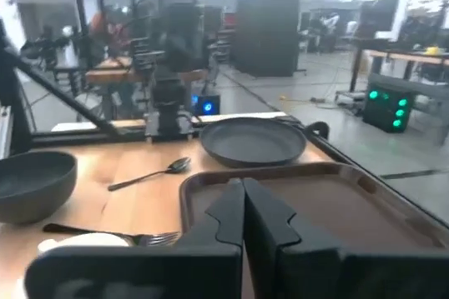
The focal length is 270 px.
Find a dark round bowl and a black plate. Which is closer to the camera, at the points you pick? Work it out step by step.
Dark round bowl: pixel (14, 182), depth ≈ 44.9 cm
Black plate: pixel (248, 142), depth ≈ 69.7 cm
Compare the depths: 44.9 < 69.7
Answer: dark round bowl
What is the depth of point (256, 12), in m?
5.371
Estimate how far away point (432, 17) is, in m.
3.602
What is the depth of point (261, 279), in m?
0.079
